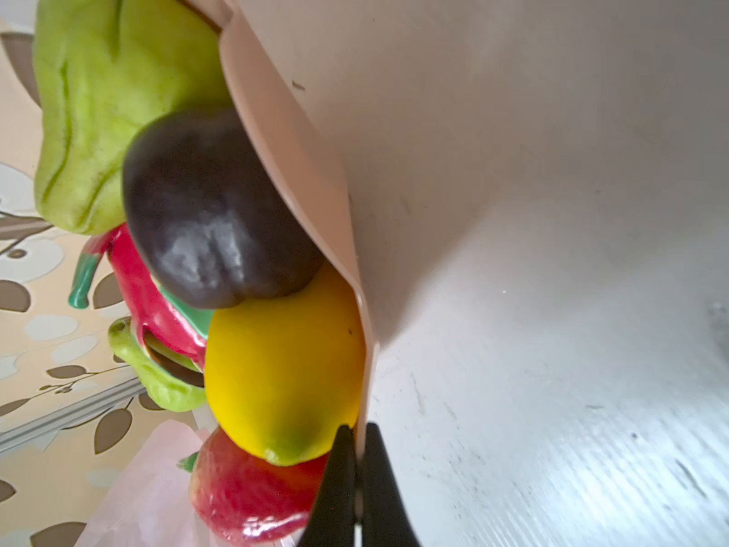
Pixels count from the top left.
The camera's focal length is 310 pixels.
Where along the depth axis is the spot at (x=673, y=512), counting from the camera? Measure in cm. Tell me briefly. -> The depth of the spot at (x=673, y=512) is 9.5 cm.
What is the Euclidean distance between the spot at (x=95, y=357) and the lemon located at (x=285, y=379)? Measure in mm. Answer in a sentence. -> A straight line from the spot at (x=95, y=357) to the lemon located at (x=285, y=379) would be 795 mm long.
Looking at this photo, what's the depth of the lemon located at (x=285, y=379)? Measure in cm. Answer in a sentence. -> From the viewpoint of this photo, the lemon located at (x=285, y=379) is 9.4 cm away.
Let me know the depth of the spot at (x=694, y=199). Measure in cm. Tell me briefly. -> The spot at (x=694, y=199) sits 7.6 cm from the camera.
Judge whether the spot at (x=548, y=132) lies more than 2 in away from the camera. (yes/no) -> yes
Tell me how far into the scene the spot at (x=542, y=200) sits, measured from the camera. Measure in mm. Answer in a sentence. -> Looking through the camera, the spot at (x=542, y=200) is about 97 mm away.
